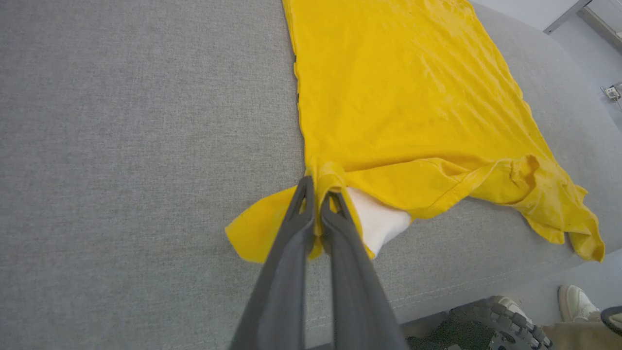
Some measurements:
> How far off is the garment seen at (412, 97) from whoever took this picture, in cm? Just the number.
27.0
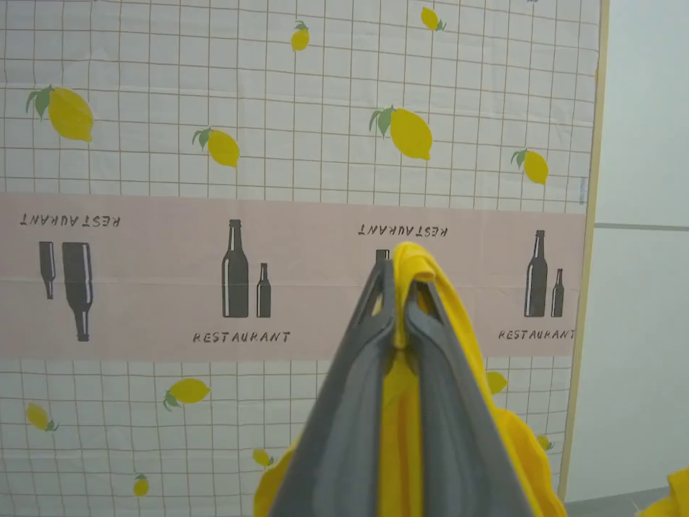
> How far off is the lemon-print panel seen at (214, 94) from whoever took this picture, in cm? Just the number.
62.7
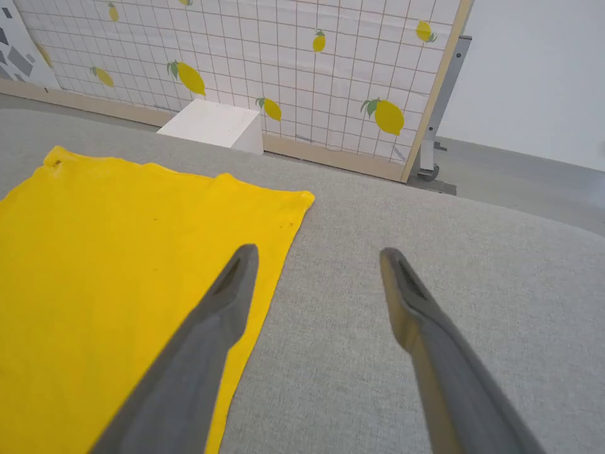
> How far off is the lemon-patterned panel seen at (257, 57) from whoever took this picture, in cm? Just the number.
80.7
